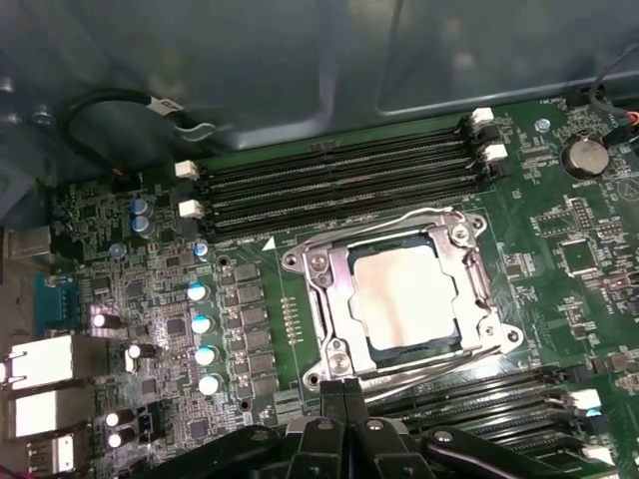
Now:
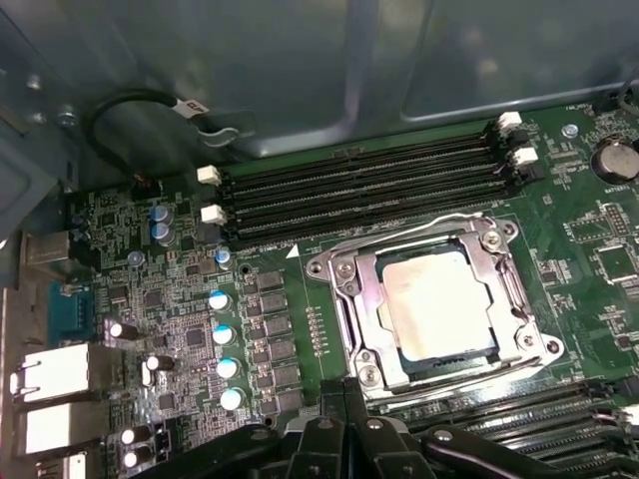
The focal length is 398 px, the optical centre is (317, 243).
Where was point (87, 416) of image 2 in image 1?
[73, 401]
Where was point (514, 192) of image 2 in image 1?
[484, 186]
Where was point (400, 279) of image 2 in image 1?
[371, 272]
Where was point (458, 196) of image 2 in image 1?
[430, 190]
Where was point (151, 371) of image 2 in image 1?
[133, 359]
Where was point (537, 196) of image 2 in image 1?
[507, 190]
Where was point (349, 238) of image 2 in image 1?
[324, 230]
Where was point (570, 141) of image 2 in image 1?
[542, 135]
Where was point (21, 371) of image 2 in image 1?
[8, 361]
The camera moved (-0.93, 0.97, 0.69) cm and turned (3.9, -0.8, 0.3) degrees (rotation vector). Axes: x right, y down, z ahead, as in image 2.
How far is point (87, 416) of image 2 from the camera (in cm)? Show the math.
In image 1: (73, 401)
Lens distortion: small
Corrected for the turn = (73, 401) rotated by (-3.9, 0.8, -0.3) degrees = (74, 433)
Parallax in y = 433 - 416 = 17 px
Pixels from centre = 433 - 243 = 190 px
Depth = (focal length · move down - pixels from centre · move ahead) / parallax = (398 · 0.97 - 190 · 0.69) / 17 = (386.06 - 131.1) / 17 = 254.96 / 17 = 15.0 cm
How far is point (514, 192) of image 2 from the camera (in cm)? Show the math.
In image 1: (484, 186)
Lens distortion: small
Corrected for the turn = (484, 186) rotated by (-3.9, 0.8, -0.3) degrees = (489, 212)
Parallax in x = 489 - 514 = -25 px
Pixels from centre = 489 - 317 = 172 px
Depth = (focal length · move right - pixels from centre · move ahead) / parallax = (398 · (-0.93) - 172 · 0.69) / (-25) = (-370.14 - 118.68) / (-25) = -488.82 / (-25) = 19.6 cm
